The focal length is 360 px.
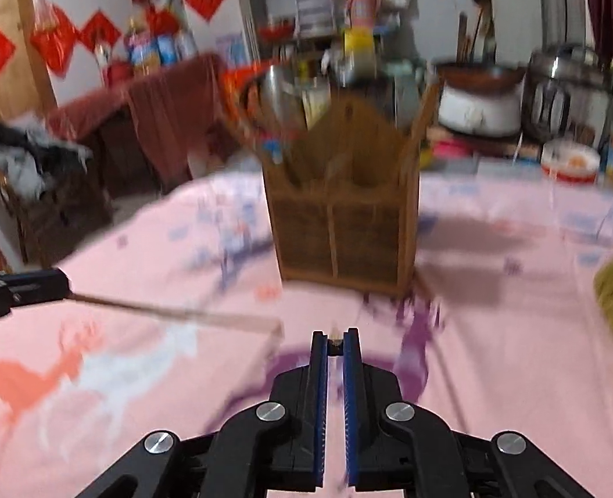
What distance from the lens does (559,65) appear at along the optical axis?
0.620 meters

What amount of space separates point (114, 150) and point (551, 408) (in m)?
2.620

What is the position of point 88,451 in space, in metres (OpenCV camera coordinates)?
(-0.188, 0.168, 0.225)

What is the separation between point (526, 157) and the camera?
73.3 centimetres

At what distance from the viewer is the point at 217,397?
10.78 inches

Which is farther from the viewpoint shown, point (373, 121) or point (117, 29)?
point (117, 29)

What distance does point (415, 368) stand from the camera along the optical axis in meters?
0.270

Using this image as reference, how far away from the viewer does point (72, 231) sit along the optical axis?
196.6 centimetres

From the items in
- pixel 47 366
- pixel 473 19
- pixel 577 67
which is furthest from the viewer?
pixel 473 19

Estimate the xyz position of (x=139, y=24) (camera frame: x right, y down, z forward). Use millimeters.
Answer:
(-938, -1212, 1519)

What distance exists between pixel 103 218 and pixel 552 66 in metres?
2.352

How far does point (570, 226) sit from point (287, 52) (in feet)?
7.544

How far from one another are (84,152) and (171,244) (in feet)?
5.033

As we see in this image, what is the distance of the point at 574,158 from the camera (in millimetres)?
521

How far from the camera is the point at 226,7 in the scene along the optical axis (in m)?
2.027

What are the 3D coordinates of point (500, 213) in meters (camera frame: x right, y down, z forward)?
(0.279, -0.052, 0.461)

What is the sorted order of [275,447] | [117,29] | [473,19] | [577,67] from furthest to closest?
[117,29] > [473,19] > [577,67] > [275,447]

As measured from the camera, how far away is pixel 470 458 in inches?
2.28

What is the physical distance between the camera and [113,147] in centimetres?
216.3

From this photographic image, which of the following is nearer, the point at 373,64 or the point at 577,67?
the point at 373,64

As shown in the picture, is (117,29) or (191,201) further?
(117,29)

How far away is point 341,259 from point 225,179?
17.80 inches

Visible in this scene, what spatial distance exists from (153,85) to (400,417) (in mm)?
1931
